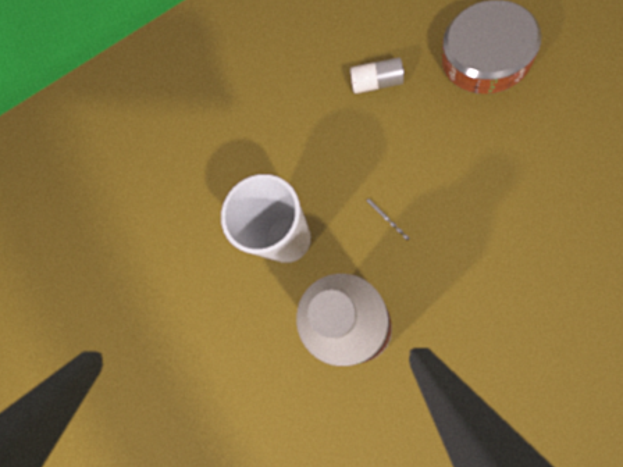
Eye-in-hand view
The can at (490, 46) is more remote from the camera than the bottle at (341, 320) by 5.7 in.
Looking through the camera, the cup at (266, 218) is about 17.9 in away.
Out of point (365, 343) and the battery at (377, 75), closest to the camera is point (365, 343).
As the crow flies, the cup at (266, 218) to the bottle at (341, 320) is 7.3 in.
